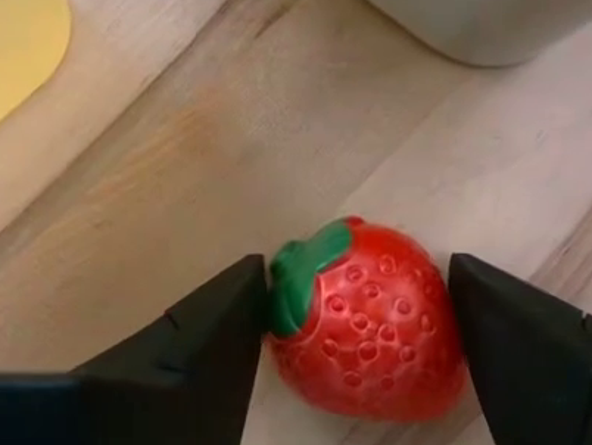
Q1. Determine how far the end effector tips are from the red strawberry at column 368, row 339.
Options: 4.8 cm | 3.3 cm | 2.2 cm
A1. 2.2 cm

